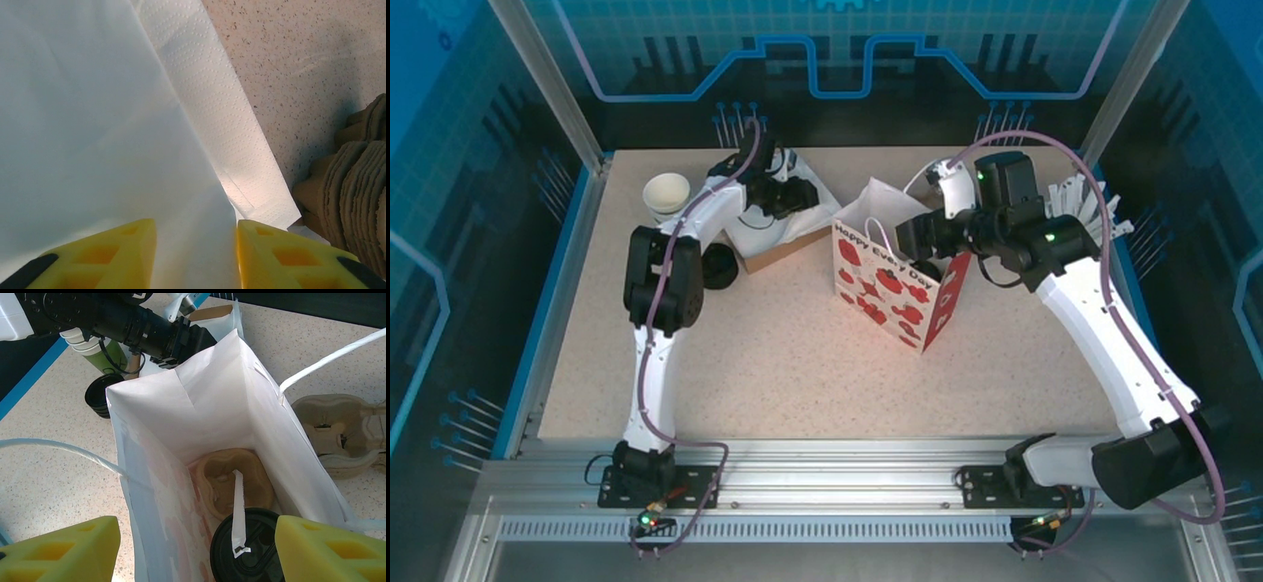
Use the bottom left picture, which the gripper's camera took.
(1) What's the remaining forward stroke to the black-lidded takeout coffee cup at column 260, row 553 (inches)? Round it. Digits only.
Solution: 3
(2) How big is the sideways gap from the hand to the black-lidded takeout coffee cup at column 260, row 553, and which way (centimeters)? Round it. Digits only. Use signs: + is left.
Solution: -6
